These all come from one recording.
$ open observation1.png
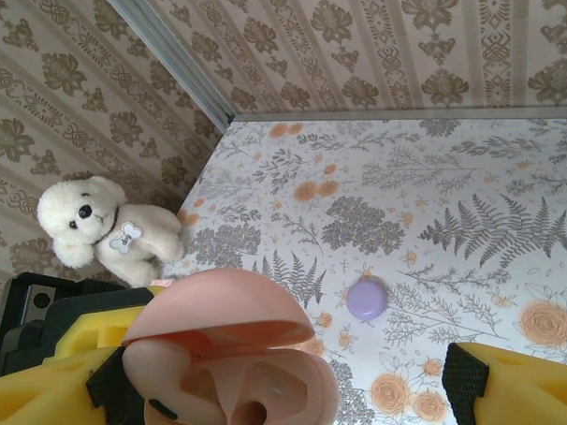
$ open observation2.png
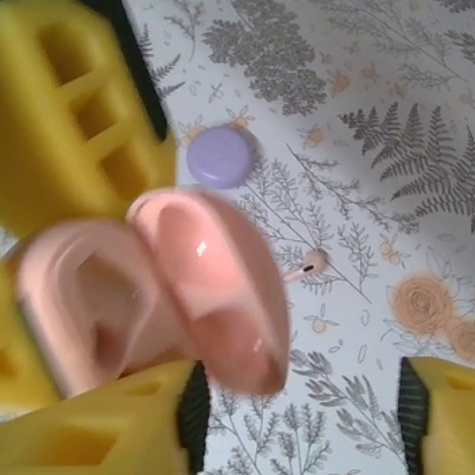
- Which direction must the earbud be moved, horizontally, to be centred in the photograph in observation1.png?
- Right.
